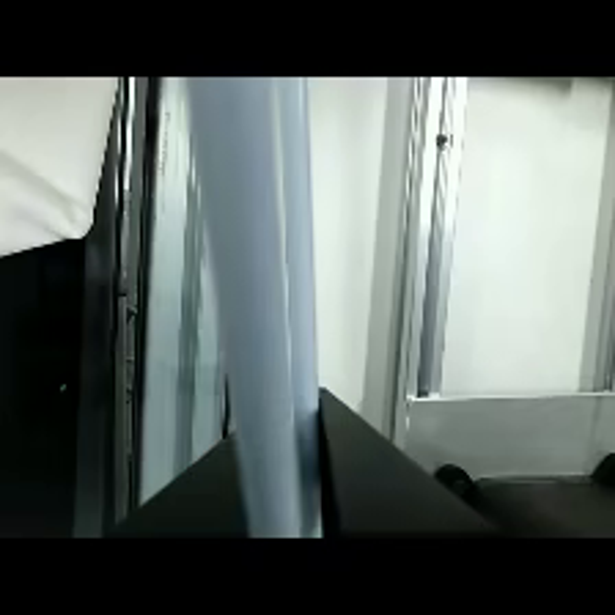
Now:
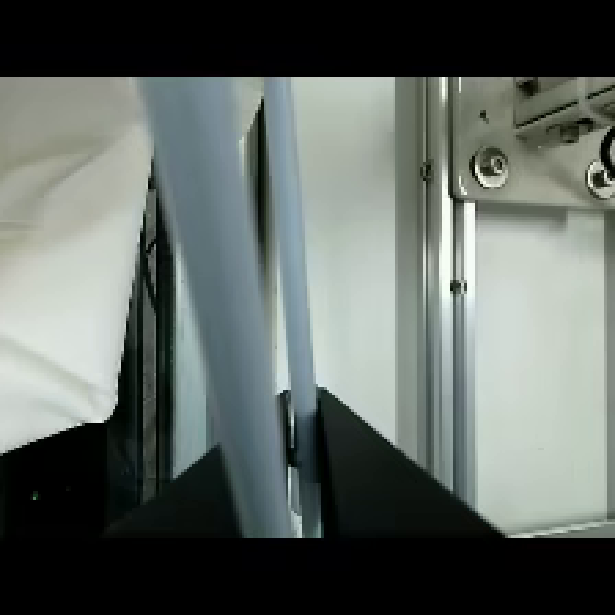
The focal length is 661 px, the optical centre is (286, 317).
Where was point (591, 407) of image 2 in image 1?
[574, 282]
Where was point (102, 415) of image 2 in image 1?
[81, 231]
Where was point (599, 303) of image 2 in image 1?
[595, 178]
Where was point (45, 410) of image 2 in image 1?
[27, 219]
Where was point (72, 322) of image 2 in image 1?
[54, 136]
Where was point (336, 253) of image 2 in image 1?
[325, 101]
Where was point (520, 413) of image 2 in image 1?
[499, 279]
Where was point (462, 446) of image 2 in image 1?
[435, 302]
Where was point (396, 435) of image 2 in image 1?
[372, 287]
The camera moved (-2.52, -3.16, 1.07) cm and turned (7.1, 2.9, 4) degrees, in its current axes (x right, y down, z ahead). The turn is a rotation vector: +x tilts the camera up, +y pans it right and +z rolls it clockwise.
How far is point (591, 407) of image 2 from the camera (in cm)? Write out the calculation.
Same point in image 1: (574, 282)
Lens distortion: small
Corrected for the turn = (574, 282) rotated by (-7.1, -2.9, -4) degrees = (535, 345)
Shift in y = 345 - 407 = -62 px
Pixels from centre = 345 - 317 = 28 px
Depth = (focal length * move down - pixels from centre * move ahead) / shift = (661 * (-3.16) - 28 * 1.07) / (-62) = (-2088.76 - 29.96) / (-62) = -2118.72 / (-62) = 34.2 cm
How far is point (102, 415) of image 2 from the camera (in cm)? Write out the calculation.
Same point in image 1: (81, 231)
Lens distortion: small
Corrected for the turn = (81, 231) rotated by (-7.1, -2.9, -4) degrees = (43, 328)
Shift in y = 328 - 415 = -87 px
Pixels from centre = 328 - 317 = 11 px
Depth = (focal length * move down - pixels from centre * move ahead) / shift = (661 * (-3.16) - 11 * 1.07) / (-87) = (-2088.76 - 11.77) / (-87) = -2100.53 / (-87) = 24.1 cm
